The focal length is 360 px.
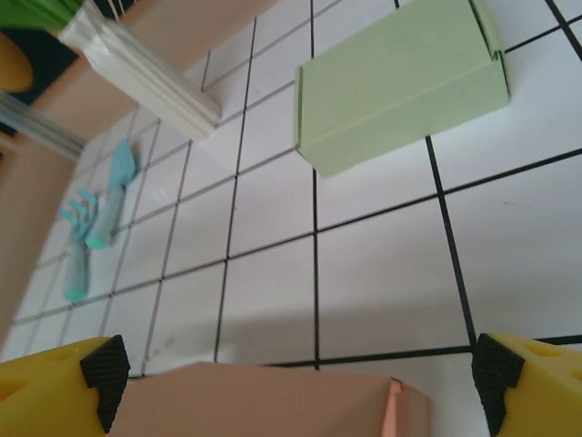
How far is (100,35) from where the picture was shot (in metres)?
0.359

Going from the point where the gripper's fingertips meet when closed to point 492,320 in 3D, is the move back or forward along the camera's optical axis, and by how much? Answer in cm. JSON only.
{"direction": "forward", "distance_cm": 9.9}

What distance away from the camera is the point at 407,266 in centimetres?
23.4

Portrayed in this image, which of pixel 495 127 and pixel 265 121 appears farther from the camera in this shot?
pixel 265 121

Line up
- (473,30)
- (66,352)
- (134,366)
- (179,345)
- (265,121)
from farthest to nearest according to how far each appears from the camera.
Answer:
(265,121) > (134,366) > (179,345) > (473,30) > (66,352)

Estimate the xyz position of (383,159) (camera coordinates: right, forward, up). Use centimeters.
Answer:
(7.3, 28.2, 4.9)

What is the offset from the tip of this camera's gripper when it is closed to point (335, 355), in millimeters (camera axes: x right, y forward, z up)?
(27, 144, -54)

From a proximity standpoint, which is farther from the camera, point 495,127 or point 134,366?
point 134,366

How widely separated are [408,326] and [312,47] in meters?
0.332

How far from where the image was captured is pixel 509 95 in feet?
0.785

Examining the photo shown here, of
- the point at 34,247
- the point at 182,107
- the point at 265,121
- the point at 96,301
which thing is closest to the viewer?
the point at 265,121

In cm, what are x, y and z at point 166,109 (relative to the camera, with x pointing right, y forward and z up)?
(-14.8, 42.8, 13.5)

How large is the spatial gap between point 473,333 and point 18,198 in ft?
2.786

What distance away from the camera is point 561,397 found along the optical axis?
6.4 cm

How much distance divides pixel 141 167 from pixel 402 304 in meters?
0.468

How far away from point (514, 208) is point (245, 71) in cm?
39.0

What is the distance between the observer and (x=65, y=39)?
356 millimetres

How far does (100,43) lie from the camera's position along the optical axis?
1.184 feet

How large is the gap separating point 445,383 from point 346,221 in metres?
0.129

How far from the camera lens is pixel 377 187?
275 millimetres

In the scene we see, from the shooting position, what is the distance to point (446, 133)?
10.19 inches

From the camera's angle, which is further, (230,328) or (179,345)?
(179,345)

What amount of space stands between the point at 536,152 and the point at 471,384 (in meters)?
0.141

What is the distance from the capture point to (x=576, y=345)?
168mm

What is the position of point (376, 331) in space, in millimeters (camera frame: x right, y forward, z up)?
(54, 228, -69)

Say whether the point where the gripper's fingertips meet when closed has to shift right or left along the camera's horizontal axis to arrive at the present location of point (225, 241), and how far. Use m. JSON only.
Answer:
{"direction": "left", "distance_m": 0.066}

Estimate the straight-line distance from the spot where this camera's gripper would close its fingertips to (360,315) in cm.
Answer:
15.5
